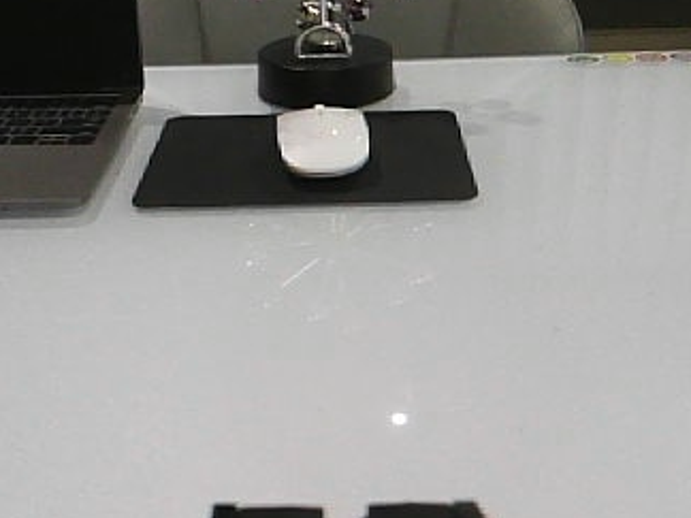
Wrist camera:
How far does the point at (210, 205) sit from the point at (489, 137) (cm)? 20.8 cm
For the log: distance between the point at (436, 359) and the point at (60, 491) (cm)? 17.3 cm
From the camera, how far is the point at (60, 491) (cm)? 39.4 cm
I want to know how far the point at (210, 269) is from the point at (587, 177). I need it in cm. 24.7 cm
